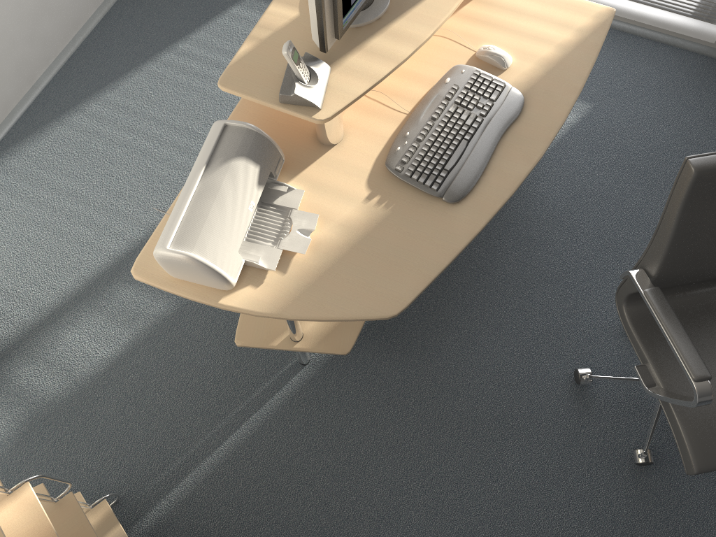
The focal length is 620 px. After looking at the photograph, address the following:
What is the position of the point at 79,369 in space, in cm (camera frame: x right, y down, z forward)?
(-104, 38, 231)

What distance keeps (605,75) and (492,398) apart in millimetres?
1637

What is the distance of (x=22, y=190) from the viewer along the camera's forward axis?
8.68 ft

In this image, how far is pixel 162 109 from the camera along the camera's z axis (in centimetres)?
282

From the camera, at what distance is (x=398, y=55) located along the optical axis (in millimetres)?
1766

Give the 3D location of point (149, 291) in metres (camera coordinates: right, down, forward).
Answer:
(-0.82, 0.09, 2.44)

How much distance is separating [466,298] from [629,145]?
3.42ft

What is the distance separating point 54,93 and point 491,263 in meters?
2.13

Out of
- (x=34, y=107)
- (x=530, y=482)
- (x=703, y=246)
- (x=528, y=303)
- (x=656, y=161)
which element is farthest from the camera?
(x=34, y=107)

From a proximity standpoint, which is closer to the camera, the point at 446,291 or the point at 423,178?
the point at 423,178

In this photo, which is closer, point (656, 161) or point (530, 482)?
point (530, 482)

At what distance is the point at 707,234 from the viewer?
5.11 feet

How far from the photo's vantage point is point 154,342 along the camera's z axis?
92.5 inches

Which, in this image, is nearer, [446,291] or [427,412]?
[427,412]

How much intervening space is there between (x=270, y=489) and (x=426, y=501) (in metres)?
0.53

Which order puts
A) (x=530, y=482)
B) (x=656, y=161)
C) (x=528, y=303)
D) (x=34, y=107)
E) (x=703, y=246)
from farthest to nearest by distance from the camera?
(x=34, y=107)
(x=656, y=161)
(x=528, y=303)
(x=530, y=482)
(x=703, y=246)

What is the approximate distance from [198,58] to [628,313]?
2223mm

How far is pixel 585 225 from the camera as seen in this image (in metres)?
2.53

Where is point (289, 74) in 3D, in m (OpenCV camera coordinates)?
(-0.19, -0.53, 1.69)

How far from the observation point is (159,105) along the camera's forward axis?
9.29ft

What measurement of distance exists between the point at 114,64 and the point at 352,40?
5.39 feet

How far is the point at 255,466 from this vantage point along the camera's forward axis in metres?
2.15

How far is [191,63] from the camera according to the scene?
9.62ft
